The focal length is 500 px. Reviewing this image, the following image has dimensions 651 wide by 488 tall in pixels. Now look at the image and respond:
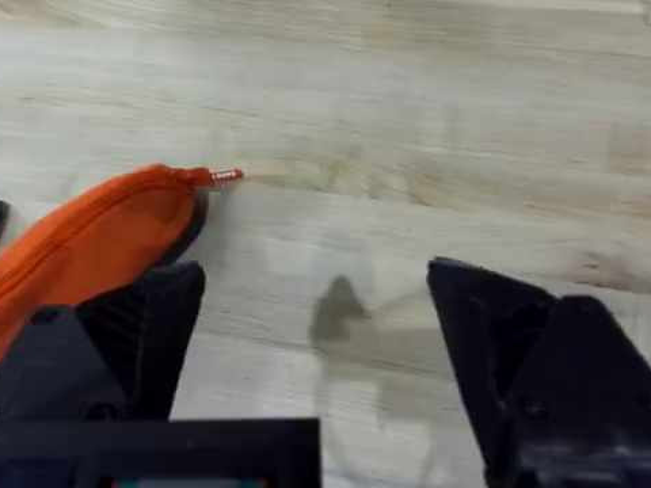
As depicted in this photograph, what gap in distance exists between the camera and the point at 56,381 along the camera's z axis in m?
0.116

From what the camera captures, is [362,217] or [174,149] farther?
[174,149]

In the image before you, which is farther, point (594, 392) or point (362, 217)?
point (362, 217)

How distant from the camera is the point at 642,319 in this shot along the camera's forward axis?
0.380m

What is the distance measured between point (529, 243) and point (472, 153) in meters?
0.086

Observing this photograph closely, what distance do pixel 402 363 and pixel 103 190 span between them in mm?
265

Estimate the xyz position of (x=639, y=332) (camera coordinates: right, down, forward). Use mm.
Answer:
(235, 67, 379)

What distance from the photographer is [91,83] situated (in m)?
0.474

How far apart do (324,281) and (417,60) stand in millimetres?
208

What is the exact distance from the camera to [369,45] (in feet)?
1.440

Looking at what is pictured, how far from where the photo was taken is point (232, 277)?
42.9 cm

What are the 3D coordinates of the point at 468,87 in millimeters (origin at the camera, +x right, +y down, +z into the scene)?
(121, -133, 421)

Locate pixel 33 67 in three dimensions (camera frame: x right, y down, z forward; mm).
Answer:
(-293, -178, 487)

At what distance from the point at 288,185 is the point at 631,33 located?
30.8cm

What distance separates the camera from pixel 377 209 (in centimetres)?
41.8

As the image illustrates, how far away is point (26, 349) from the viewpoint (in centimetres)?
12.6

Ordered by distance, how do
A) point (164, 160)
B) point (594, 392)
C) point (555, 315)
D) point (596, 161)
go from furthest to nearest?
point (164, 160), point (596, 161), point (555, 315), point (594, 392)

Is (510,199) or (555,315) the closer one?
(555,315)

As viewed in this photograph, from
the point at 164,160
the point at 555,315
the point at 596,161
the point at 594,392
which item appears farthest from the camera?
the point at 164,160

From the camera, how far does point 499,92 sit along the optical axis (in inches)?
16.42

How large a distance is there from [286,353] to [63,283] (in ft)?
0.607

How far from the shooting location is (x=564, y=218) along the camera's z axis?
0.397m

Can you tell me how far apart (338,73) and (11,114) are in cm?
32.7
